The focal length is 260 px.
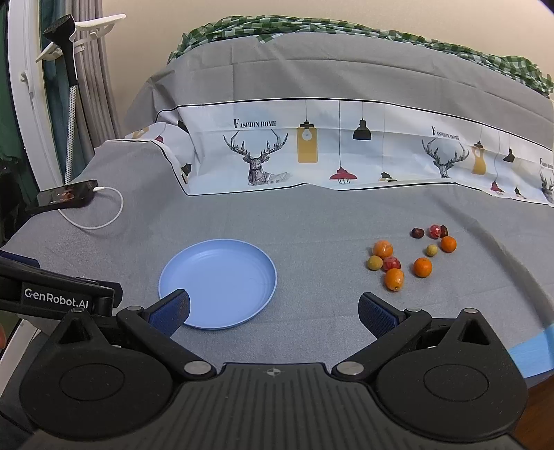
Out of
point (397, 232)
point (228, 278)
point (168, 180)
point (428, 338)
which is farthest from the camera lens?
point (168, 180)

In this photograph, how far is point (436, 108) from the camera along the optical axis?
0.619 metres

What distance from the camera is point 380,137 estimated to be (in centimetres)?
68.3

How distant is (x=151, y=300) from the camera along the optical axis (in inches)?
14.67

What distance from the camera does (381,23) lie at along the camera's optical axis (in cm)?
62.4

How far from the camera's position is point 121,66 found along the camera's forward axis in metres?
0.783

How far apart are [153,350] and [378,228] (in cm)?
53.9

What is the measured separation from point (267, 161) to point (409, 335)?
28.16 inches

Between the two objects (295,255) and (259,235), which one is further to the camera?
(259,235)

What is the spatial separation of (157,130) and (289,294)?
59.1cm

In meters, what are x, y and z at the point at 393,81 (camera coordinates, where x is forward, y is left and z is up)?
(0.609, -0.346, 0.441)

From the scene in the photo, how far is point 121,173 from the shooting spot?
18.04 inches

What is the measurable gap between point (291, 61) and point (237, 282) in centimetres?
61.6

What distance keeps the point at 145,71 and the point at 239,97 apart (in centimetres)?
50.7

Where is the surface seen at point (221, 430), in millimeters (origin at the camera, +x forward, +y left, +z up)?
(37, 10, -37)

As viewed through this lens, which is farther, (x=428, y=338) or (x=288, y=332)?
(x=288, y=332)

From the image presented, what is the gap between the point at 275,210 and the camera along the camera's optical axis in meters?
0.597

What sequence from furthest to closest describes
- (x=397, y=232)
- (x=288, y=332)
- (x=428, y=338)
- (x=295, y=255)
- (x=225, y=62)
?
(x=225, y=62), (x=397, y=232), (x=295, y=255), (x=288, y=332), (x=428, y=338)

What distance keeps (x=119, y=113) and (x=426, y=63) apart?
1211 mm

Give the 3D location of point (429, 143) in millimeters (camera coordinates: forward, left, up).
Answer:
(664, -476, 272)

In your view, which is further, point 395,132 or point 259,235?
point 395,132

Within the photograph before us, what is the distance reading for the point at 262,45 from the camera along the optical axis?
2.020ft

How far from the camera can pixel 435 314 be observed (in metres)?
0.349
